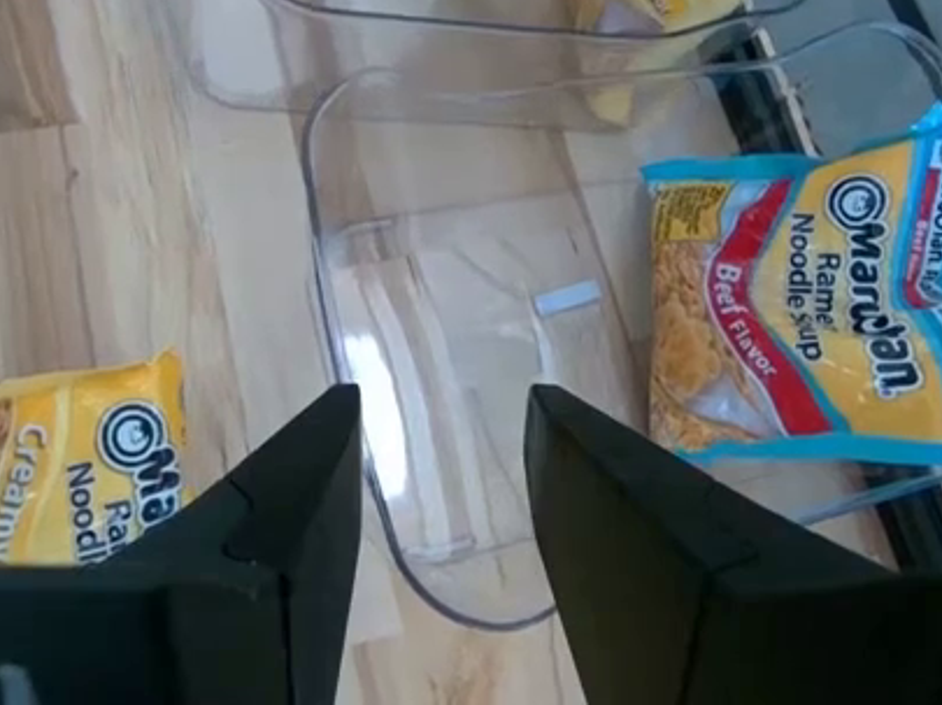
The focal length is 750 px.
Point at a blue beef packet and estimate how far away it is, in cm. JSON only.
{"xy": [833, 310], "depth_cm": 28.3}
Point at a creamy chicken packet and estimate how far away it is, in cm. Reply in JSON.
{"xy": [22, 475], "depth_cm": 24.1}
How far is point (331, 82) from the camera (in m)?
0.359
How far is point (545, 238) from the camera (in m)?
0.356
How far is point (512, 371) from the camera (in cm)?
33.2
